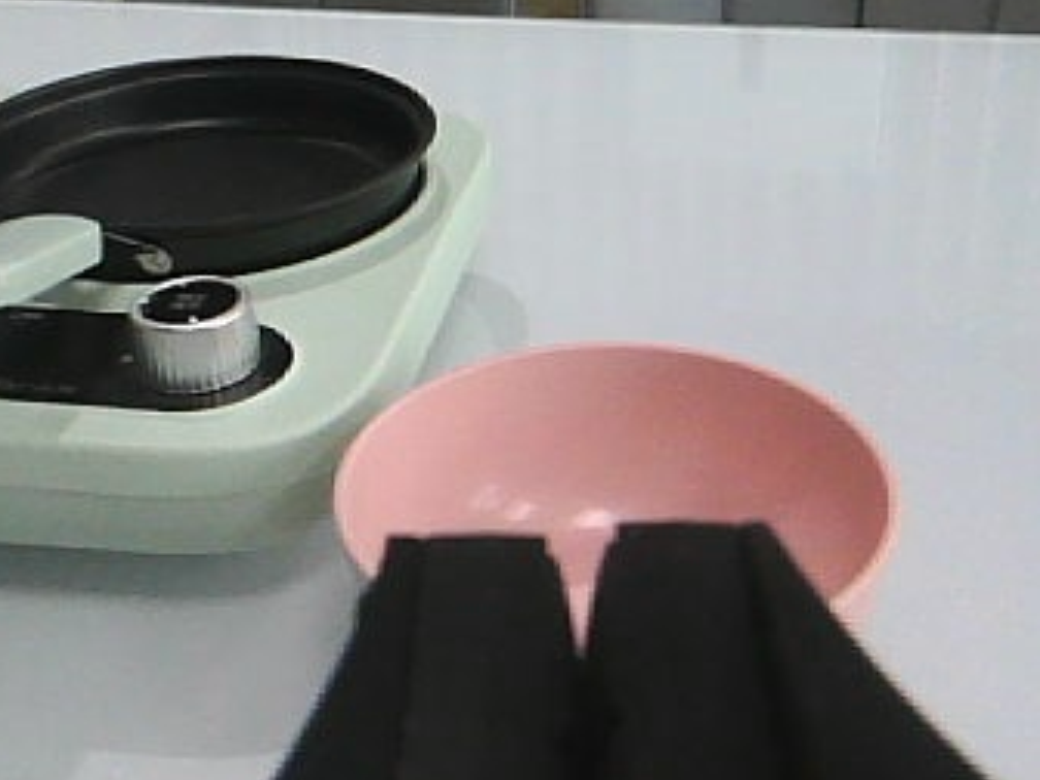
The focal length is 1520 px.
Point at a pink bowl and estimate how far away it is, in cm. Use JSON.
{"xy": [564, 444], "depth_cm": 41.3}
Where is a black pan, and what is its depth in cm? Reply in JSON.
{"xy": [221, 165], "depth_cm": 55.7}
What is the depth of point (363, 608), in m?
0.103
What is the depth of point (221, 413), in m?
0.392
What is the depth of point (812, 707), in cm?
8.8
